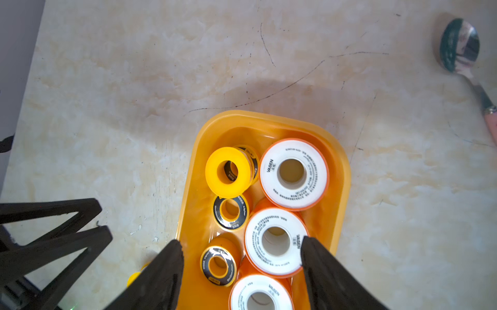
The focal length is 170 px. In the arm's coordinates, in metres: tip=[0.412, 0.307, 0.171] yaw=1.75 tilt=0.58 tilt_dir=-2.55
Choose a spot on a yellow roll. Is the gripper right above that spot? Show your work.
Yellow roll: pixel (227, 172)
Spot straight below the gripper: (267, 204)
Offset right in the image ≈ -0.054 m
Offset up in the image ≈ 0.031 m
Image right, in the arm's axes = (cos(yaw), sin(yaw)) = (cos(1.75), sin(1.75)) = (-0.178, 0.984)
Image up, in the arm's axes = (-sin(yaw), cos(yaw)) = (-0.984, -0.178)
Move = offset right * image right + offset up * image up = -0.054 * (-0.178, 0.984) + 0.031 * (-0.984, -0.178) = (-0.021, -0.059) m
Target = tip + move = (0.412, 0.307) + (-0.021, -0.059) = (0.391, 0.248) m
Length of the move = sqrt((-0.021)^2 + (-0.059)^2) = 0.063 m
Lined up (within 0.02 m)? 0.063 >= 0.02, so no
